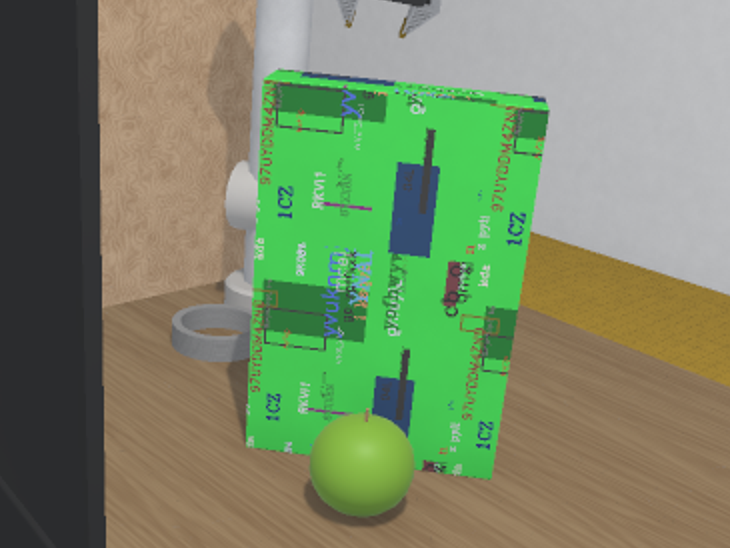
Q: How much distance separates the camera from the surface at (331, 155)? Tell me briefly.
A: The surface at (331, 155) sits about 71.1 cm away.
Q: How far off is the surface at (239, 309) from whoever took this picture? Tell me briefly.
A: About 101.8 cm from the camera.
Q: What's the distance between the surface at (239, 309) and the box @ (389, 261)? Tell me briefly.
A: Close to 32.6 cm.
